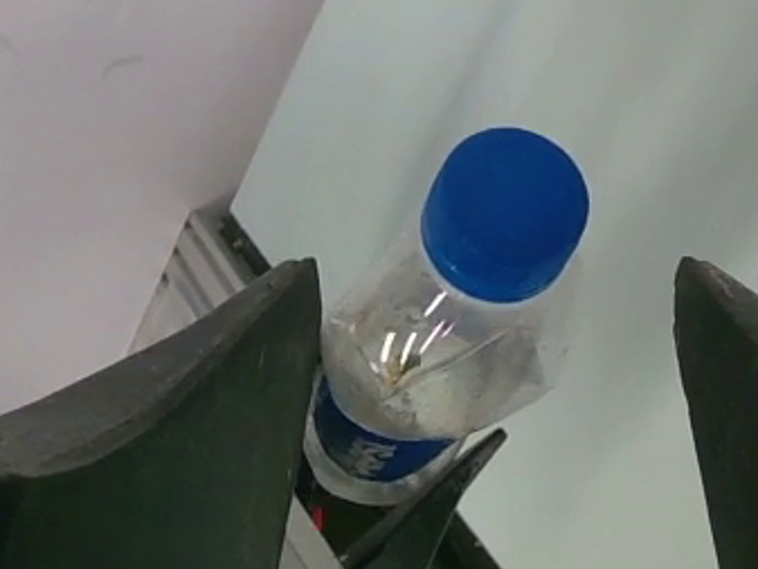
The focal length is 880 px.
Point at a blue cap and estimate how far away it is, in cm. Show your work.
Position in the image: (504, 214)
Endpoints: (465, 293), (543, 138)
Size in the image = sqrt((543 - 465)**2 + (293 - 138)**2) = 174 px
Physical size ~ 3.3 cm
Distance = focal length * physical size / size in the image = 880 * 3.3 / 174 = 16.7 cm
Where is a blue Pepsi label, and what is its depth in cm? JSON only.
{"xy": [374, 457], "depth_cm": 26.9}
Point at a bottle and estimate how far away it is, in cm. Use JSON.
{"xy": [444, 340], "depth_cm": 20.2}
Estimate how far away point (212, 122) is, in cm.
82.0
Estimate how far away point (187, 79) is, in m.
0.788
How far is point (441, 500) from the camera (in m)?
0.302
